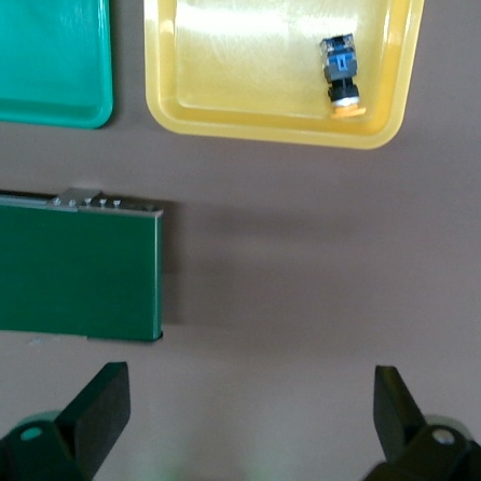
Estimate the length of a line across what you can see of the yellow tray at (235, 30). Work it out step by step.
Physical size ≈ 26.4 cm
Edges: (146, 56), (413, 56)
Apparent size = 413 - 146 = 267 px
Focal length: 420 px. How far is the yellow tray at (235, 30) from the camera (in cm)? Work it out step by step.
Distance from the camera = focal length · physical size / apparent size = 420 · 26.4 / 267 = 41.5 cm
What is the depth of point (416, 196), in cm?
49.2
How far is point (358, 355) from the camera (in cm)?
56.8
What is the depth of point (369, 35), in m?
0.428
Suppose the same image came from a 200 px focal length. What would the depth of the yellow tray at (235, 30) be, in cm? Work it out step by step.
Distance from the camera = focal length · physical size / apparent size = 200 · 26.4 / 267 = 19.8 cm
